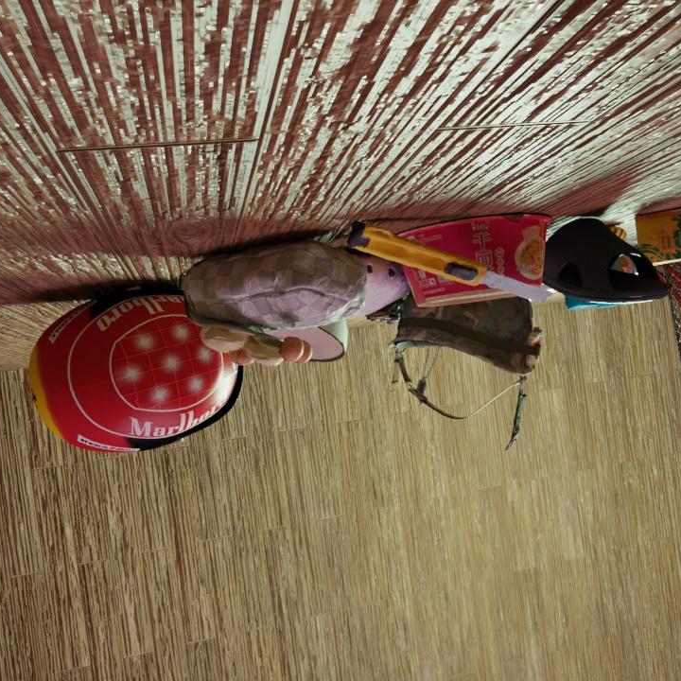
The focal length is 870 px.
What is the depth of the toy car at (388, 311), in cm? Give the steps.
Endpoints: (365, 318), (406, 299)
Physical size ≈ 6.3 cm
Size in the image = √((406 − 365)² + (318 − 299)²) = 45 px
Depth = focal length × physical size / size in the image = 870 × 6.3 / 45 = 121.8 cm
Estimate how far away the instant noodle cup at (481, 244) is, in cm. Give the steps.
Endpoints: (403, 269), (545, 249)
Physical size ≈ 15.4 cm
Size in the image = √((545 − 403)² + (269 − 249)²) = 143 px
Depth = focal length × physical size / size in the image = 870 × 15.4 / 143 = 93.7 cm
